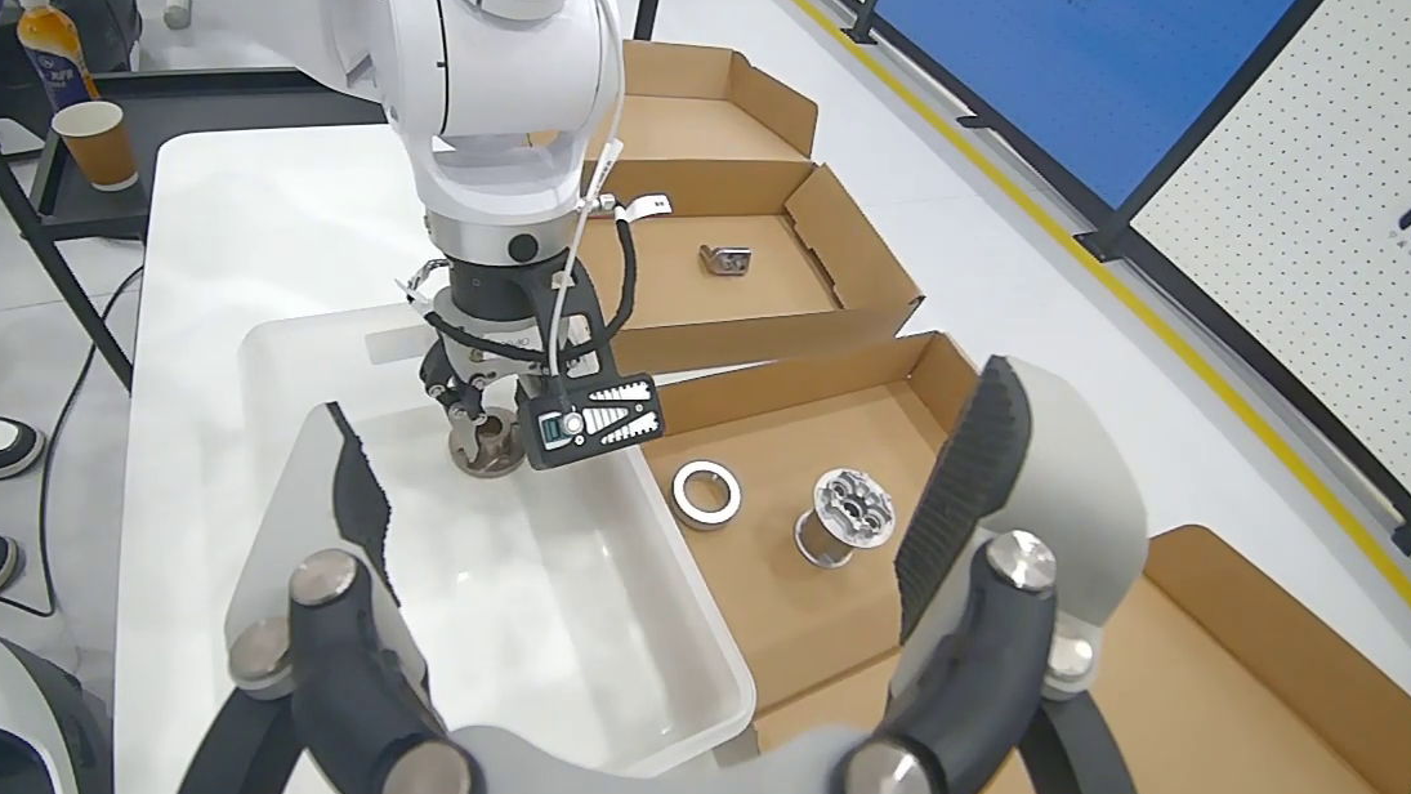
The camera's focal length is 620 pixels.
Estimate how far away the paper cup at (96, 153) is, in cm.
64.0
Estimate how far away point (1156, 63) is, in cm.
112.6
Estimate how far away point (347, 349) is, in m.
0.44
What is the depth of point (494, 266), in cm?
30.5
